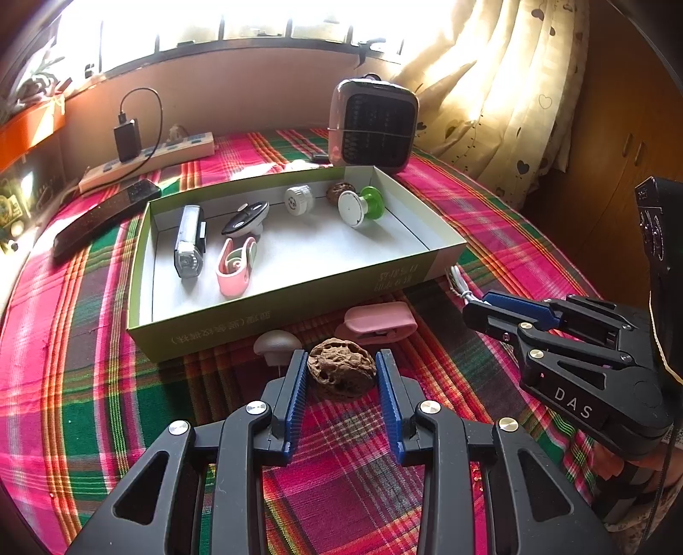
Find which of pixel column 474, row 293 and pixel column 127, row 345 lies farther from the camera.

Pixel column 474, row 293

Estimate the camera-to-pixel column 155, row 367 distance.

12.7 cm

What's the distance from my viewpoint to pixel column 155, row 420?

10.6 cm

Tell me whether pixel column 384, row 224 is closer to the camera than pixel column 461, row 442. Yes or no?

No

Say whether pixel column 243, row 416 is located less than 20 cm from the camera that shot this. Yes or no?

Yes

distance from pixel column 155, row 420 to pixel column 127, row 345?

5.9 cm

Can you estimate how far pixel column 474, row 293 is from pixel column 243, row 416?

20.4 cm

